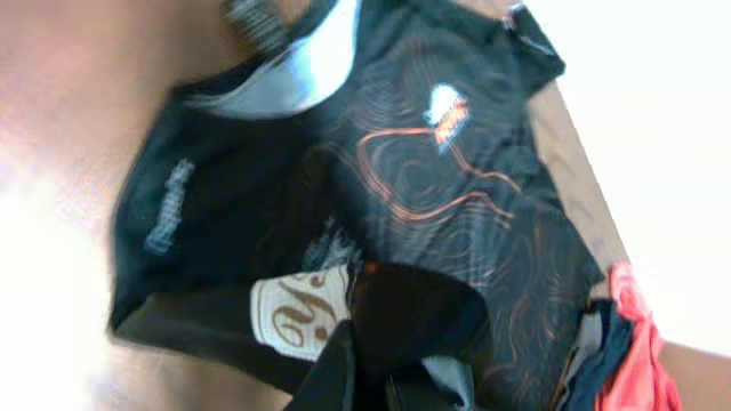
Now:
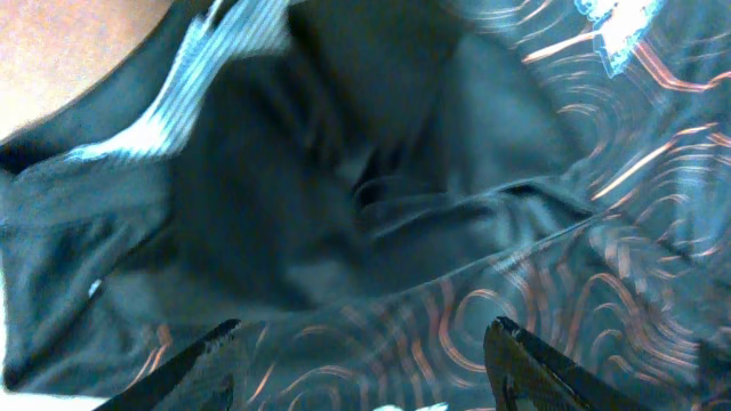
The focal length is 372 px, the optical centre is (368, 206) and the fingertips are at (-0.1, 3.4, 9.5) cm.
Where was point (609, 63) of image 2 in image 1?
[438, 148]
